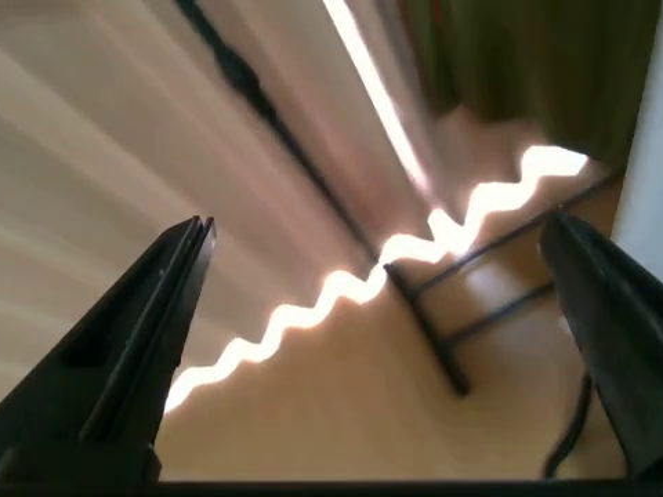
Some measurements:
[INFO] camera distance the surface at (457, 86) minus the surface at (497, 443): -18.4 cm
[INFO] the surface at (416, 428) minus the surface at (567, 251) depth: 97.4 cm
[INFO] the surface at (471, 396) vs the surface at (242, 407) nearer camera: the surface at (471, 396)
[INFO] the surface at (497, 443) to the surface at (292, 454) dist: 53.7 cm
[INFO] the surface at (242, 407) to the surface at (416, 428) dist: 53.7 cm
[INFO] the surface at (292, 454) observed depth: 121.3 cm
